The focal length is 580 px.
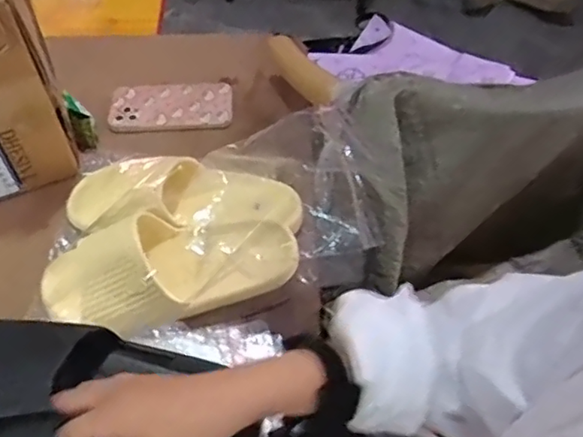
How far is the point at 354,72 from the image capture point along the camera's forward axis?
0.904 m

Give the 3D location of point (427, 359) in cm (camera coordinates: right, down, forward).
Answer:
(9.5, 9.9, 41.5)

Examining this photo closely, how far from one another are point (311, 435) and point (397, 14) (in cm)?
175.7

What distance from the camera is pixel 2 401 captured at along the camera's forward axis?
391mm

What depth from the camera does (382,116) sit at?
638mm

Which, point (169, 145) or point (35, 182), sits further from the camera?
point (169, 145)

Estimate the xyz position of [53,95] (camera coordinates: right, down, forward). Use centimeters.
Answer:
(-25.2, -13.0, 60.4)

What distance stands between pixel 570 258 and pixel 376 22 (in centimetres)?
50.8

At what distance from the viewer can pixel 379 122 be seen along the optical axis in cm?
63.1

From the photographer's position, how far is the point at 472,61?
37.43 inches

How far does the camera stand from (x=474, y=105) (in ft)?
2.113

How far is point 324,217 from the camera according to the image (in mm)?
675

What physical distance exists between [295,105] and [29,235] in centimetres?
37.8

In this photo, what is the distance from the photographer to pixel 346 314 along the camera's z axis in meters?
0.438

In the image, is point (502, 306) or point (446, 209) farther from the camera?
point (446, 209)

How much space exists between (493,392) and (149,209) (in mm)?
367

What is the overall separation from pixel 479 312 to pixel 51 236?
1.544 feet

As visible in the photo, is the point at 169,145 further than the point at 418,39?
No

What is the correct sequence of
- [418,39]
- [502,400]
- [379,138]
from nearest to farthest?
[502,400], [379,138], [418,39]

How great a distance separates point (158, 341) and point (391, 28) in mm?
716

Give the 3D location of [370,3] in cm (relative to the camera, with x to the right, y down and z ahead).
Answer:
(24.6, -66.9, 182.1)

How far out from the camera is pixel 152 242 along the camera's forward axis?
595 millimetres

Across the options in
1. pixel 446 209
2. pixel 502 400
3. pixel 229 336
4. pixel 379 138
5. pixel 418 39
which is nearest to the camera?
pixel 502 400
